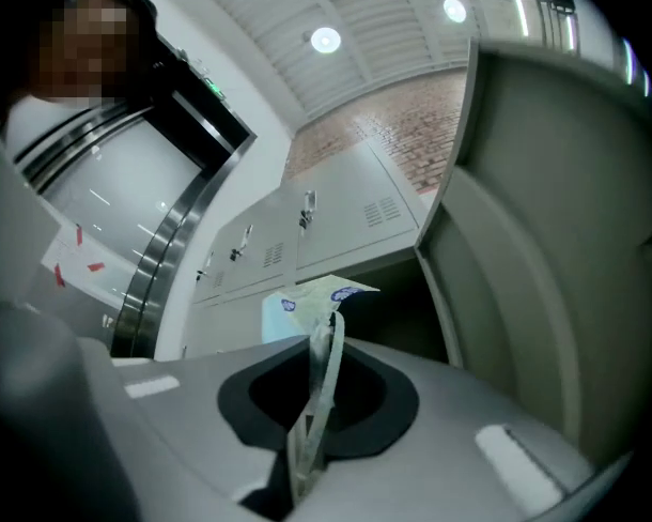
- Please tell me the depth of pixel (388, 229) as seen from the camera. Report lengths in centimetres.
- 28.5 centimetres
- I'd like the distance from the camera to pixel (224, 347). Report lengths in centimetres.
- 35.5 centimetres
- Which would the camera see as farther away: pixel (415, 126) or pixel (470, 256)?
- pixel (415, 126)
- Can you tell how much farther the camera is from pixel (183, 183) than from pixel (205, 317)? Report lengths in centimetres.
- 38.4 centimetres
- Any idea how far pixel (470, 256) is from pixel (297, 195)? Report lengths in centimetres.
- 49.9 centimetres
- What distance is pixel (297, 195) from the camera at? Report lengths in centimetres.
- 51.1 centimetres
